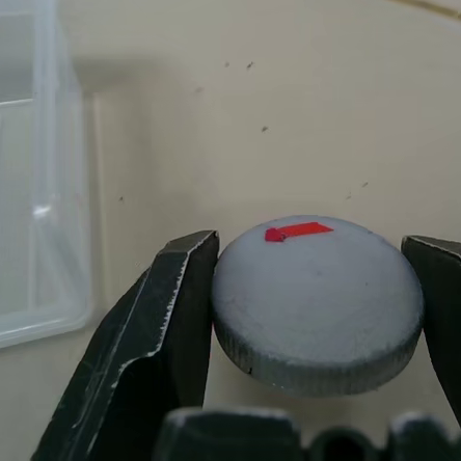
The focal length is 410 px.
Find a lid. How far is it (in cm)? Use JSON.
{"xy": [316, 299], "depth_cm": 8.2}
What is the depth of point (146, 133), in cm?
16.3
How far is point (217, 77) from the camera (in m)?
0.180
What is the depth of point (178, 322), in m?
0.065
